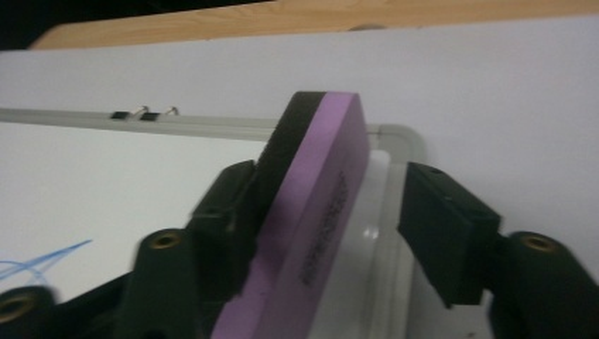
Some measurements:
- Quick one: the spot at pixel column 493, row 129 or the spot at pixel column 438, row 254, which is farther out from the camera?
- the spot at pixel column 493, row 129
- Quick one: the spot at pixel column 512, row 278 or the spot at pixel column 348, row 67, which is farther out from the camera?
- the spot at pixel column 348, row 67
- Quick one: the spot at pixel column 125, row 157 or the spot at pixel column 349, row 302, which is farther out from the camera?
- the spot at pixel column 125, row 157
- how far between the spot at pixel column 125, row 157 and the spot at pixel column 348, row 67
A rough figure will do.
- 177 mm
- I'm wondering how far the spot at pixel column 349, row 302 is from the spot at pixel column 512, row 278. A rough figure will do.
- 81 mm
